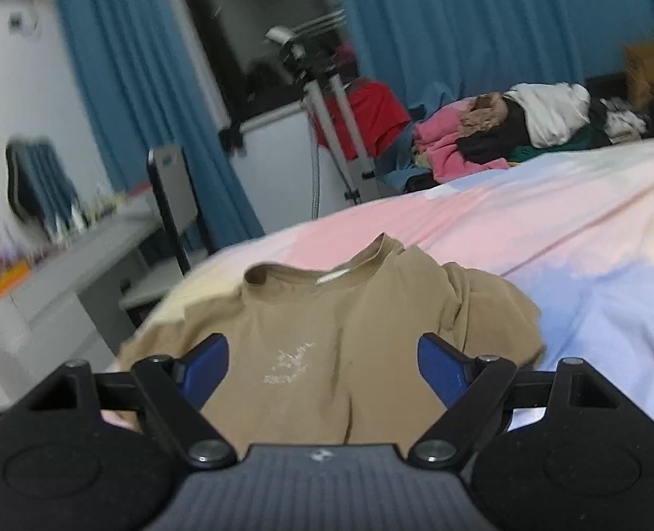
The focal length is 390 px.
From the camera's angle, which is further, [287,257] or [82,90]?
[82,90]

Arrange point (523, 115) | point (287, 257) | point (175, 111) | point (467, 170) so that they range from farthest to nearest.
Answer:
point (175, 111) → point (467, 170) → point (523, 115) → point (287, 257)

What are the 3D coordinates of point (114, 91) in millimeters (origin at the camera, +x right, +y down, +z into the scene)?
(-1117, -905, 1663)

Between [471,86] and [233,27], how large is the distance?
1214 mm

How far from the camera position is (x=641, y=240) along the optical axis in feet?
1.206

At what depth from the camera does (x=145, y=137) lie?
1772 mm

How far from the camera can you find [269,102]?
1.779 metres

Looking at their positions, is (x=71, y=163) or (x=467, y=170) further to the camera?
(x=71, y=163)

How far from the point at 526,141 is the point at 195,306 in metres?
1.095

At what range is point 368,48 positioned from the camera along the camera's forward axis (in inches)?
55.81

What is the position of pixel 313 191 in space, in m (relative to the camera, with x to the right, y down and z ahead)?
(-0.066, -0.356, 1.826)

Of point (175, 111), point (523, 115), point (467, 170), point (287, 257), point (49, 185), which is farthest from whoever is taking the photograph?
point (175, 111)

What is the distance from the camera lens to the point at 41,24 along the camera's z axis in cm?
135.9

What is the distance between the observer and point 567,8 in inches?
45.17

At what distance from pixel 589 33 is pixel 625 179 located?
1322 mm

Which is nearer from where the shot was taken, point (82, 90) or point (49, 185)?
point (49, 185)

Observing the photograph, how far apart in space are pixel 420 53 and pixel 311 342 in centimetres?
143.8

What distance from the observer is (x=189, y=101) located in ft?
5.326

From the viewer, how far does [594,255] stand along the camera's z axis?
38.7 cm

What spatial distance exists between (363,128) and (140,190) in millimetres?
1202

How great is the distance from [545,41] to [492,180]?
1.240 meters

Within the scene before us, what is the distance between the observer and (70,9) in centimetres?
143.1

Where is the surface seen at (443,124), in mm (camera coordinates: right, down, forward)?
(441, -531, 1353)
